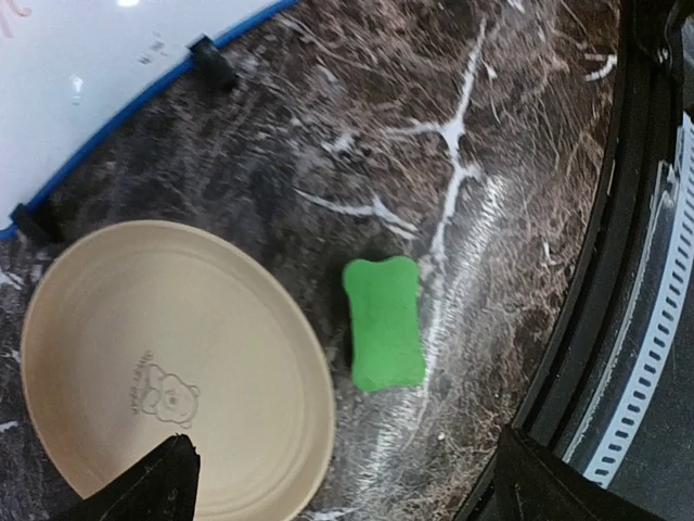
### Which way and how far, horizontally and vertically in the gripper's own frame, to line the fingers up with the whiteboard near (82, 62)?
Move the gripper 14.4 cm left and 12.6 cm up.

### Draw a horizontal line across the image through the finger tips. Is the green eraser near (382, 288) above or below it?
In the image, the green eraser near (382, 288) is above the finger tips.

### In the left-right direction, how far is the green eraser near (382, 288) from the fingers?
I'd say 1.9 cm right.

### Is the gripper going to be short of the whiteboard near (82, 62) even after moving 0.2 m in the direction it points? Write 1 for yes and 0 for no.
0

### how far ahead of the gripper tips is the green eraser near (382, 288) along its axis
Roughly 10.2 cm ahead of the tips.

